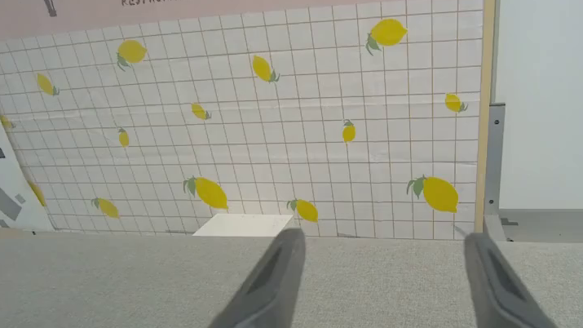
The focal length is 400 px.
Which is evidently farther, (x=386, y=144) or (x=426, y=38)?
(x=386, y=144)

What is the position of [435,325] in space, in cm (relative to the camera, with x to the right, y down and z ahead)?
(10.9, 12.3, 28.3)

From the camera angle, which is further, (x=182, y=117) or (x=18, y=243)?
(x=182, y=117)

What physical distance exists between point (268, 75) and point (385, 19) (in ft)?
0.91

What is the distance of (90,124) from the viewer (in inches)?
44.79

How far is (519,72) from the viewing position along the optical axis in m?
0.87

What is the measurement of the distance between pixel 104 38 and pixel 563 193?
117.0 cm

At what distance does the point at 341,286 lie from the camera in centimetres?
35.2

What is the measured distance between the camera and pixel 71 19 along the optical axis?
3.430 feet

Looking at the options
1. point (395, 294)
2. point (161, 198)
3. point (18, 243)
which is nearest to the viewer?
point (395, 294)

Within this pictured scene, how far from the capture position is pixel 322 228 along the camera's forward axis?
1.01 m

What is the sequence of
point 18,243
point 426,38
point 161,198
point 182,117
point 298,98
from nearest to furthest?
point 18,243
point 426,38
point 298,98
point 182,117
point 161,198

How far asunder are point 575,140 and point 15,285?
1.07 m

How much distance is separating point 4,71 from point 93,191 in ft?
1.17

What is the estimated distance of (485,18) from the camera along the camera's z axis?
0.73 meters

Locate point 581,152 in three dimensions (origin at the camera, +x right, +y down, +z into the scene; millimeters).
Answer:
(707, -34, 875)

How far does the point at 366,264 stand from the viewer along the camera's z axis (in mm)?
381

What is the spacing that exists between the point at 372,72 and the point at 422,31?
12.7 centimetres

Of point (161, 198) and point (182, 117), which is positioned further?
point (161, 198)

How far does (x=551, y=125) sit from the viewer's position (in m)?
0.88

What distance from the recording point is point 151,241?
518mm

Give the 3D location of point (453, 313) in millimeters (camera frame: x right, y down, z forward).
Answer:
(127, 117, 290)

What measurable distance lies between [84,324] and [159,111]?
2.430ft
